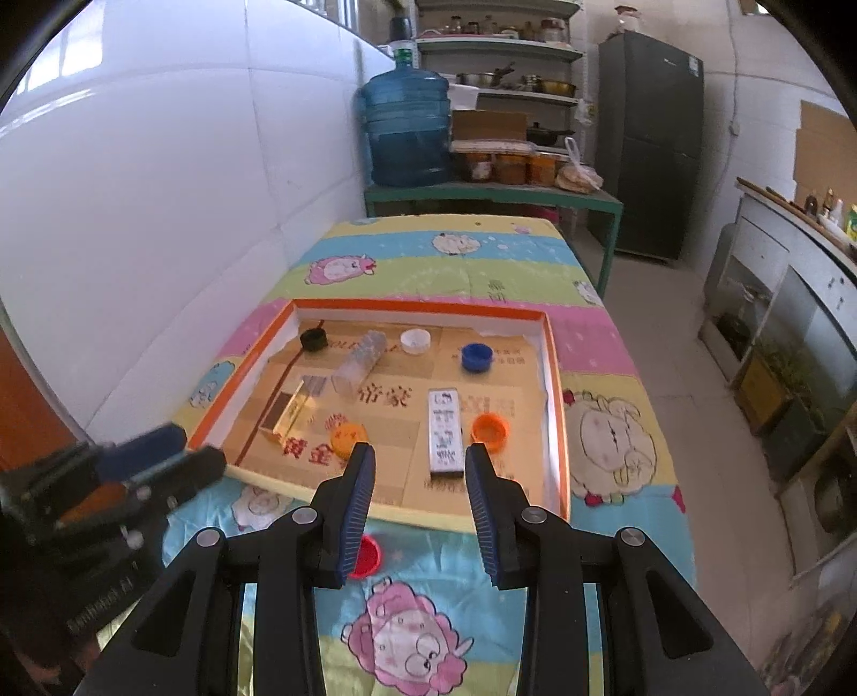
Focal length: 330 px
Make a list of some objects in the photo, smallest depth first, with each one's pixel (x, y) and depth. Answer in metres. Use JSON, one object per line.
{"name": "red bottle cap", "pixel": [370, 555], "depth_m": 0.189}
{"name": "orange bottle cap", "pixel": [343, 439], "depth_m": 0.250}
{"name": "orange bottle cap", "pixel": [491, 430], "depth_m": 0.258}
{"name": "clear plastic bottle", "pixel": [346, 380], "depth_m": 0.284}
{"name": "blue bottle cap", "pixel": [476, 357], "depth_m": 0.314}
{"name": "white bottle cap", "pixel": [416, 341], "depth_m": 0.337}
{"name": "black bottle cap", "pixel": [313, 340], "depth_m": 0.351}
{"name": "blue water jug", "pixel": [406, 118], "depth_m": 0.778}
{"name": "green metal table", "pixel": [600, 201], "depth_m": 0.807}

